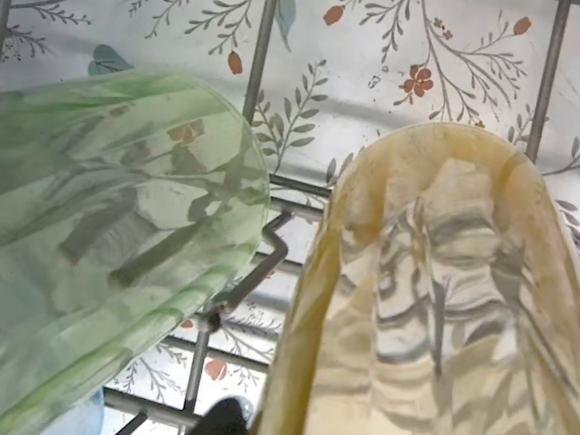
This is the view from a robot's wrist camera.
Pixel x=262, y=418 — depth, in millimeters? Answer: 87 millimeters.
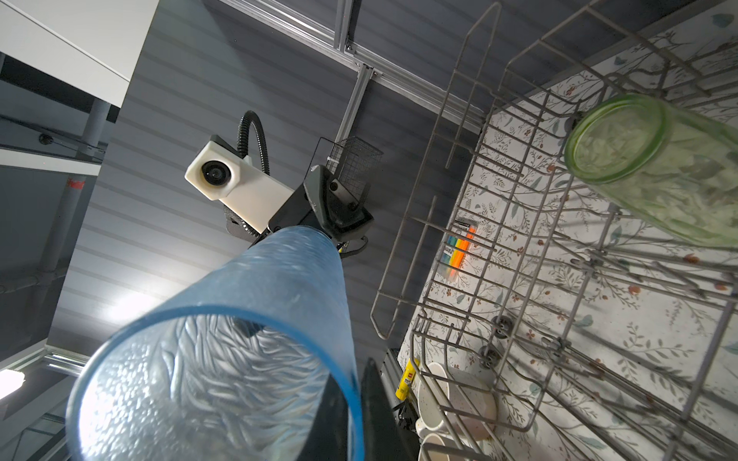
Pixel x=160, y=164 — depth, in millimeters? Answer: 698 millimeters.
